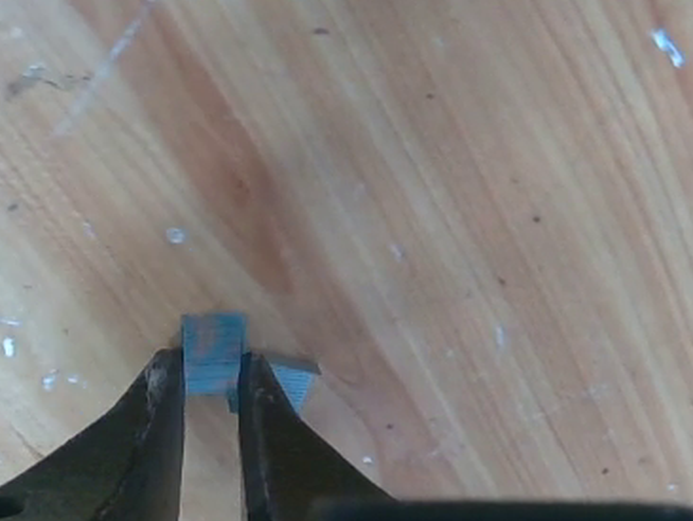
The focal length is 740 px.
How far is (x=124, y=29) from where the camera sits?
126 millimetres

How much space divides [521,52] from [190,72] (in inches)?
2.50

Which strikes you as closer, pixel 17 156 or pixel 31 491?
pixel 31 491

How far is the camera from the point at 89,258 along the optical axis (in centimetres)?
13.7

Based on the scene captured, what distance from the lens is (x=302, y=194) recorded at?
14.4 centimetres

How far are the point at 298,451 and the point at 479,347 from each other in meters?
0.083

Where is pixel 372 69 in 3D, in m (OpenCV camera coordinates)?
(0.004, -0.036, 0.140)

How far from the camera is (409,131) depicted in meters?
0.146

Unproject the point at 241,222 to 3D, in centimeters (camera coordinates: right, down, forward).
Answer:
(-2.1, -0.7, 14.3)

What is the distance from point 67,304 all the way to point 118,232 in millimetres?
18

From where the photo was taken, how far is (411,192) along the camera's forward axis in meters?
0.151

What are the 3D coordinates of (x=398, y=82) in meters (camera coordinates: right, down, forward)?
(0.009, -0.034, 0.142)

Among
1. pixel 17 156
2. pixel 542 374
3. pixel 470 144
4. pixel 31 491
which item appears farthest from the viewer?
pixel 542 374

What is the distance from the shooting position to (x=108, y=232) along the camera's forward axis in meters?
0.136

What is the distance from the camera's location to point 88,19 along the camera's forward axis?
4.85 inches

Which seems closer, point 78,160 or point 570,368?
point 78,160

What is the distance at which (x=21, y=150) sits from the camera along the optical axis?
0.127 m

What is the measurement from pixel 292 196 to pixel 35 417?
7.0cm

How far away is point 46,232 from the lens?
0.133 m

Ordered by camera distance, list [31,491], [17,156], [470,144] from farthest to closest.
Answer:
[470,144]
[17,156]
[31,491]

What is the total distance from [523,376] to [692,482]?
2.41 inches

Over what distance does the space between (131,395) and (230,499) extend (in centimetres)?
6.0

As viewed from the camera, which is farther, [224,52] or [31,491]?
[224,52]
